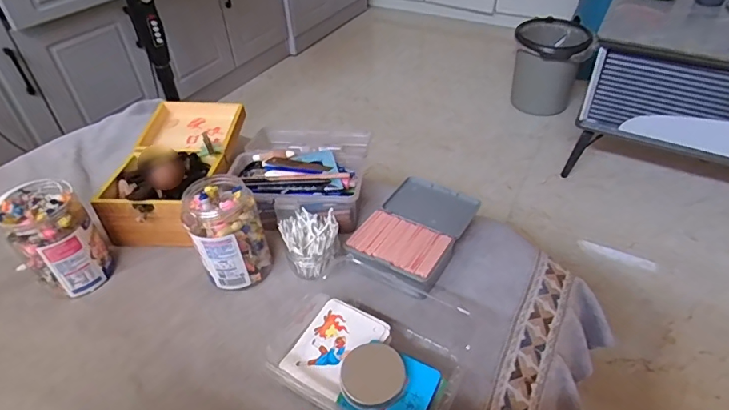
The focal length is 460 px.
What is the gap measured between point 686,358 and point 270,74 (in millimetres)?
1849

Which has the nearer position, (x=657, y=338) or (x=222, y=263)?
(x=222, y=263)

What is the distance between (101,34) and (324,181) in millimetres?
1191

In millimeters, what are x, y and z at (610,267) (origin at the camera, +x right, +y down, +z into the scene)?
(664, 167, 1194)

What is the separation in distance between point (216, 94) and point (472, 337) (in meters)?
1.74

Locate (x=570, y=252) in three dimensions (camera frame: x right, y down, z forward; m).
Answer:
(0.581, 0.134, 1.255)

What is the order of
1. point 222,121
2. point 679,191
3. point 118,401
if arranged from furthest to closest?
point 679,191 > point 222,121 > point 118,401

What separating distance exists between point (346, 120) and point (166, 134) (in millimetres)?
1083

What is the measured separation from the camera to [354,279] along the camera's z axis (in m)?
0.57

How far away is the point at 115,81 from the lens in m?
1.54

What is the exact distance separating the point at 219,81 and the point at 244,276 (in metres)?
1.56

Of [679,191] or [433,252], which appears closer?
[433,252]

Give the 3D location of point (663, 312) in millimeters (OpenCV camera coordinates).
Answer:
(733, 263, 1077)

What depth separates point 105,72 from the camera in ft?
4.93

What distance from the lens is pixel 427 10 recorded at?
2.63m

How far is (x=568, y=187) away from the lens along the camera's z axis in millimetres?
1455

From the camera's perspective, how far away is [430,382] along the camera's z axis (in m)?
0.44

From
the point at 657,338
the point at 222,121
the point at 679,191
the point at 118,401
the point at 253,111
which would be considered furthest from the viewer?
the point at 253,111

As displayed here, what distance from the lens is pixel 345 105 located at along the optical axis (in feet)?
6.57

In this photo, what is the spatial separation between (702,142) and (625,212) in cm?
27.3

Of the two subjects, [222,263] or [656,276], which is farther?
[656,276]

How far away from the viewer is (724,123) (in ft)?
3.72

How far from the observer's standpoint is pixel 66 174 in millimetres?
805
